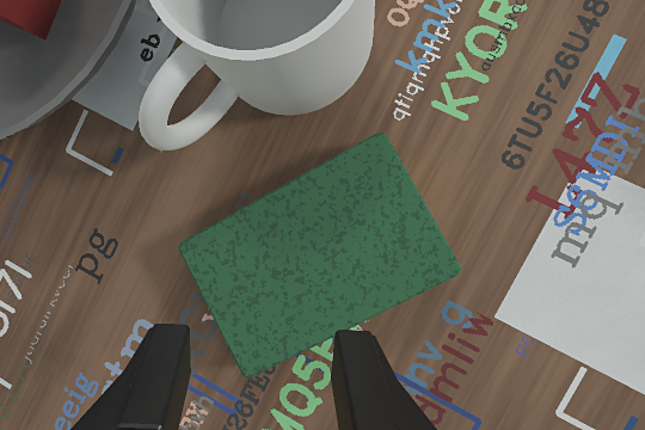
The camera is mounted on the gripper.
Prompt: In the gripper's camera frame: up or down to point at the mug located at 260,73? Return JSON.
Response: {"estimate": "up"}

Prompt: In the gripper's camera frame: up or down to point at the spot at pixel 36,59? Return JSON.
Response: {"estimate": "up"}

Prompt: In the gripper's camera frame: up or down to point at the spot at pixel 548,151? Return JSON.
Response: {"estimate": "up"}

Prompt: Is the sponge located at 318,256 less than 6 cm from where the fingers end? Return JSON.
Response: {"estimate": false}

